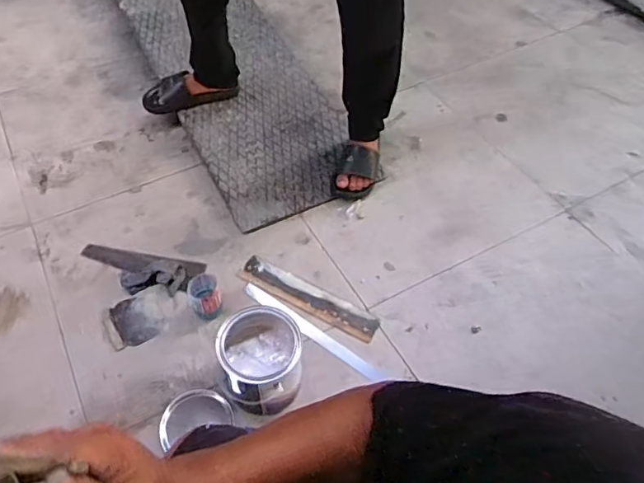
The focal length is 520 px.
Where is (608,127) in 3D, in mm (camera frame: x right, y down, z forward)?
(758, -303, 1412)

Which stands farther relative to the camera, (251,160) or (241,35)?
(241,35)

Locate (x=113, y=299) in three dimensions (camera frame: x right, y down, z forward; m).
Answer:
(-0.450, 0.125, 1.088)

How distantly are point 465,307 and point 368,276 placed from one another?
21.3 cm

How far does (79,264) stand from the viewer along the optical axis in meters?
1.138

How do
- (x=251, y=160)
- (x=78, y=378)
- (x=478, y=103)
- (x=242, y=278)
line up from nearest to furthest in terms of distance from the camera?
1. (x=78, y=378)
2. (x=242, y=278)
3. (x=251, y=160)
4. (x=478, y=103)

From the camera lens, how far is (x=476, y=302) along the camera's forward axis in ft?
3.653

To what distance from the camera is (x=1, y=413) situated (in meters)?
0.896

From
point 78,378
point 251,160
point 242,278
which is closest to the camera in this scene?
point 78,378

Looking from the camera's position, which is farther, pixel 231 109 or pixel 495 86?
pixel 495 86

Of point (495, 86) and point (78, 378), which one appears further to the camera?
point (495, 86)

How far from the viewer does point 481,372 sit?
1023 mm

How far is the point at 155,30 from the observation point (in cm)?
153.5

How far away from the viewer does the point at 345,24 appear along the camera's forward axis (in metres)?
1.061

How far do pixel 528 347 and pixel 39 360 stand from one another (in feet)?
3.168

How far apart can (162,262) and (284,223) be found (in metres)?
0.298

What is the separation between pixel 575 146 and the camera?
4.534 ft

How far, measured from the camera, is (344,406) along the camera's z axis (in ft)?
1.462

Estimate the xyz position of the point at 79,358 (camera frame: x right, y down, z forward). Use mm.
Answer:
(-480, 231, 997)

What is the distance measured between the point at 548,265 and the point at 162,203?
2.966 ft

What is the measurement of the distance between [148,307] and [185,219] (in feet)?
0.781

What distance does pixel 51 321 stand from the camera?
104.5 centimetres

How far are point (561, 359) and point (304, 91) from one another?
94.6cm
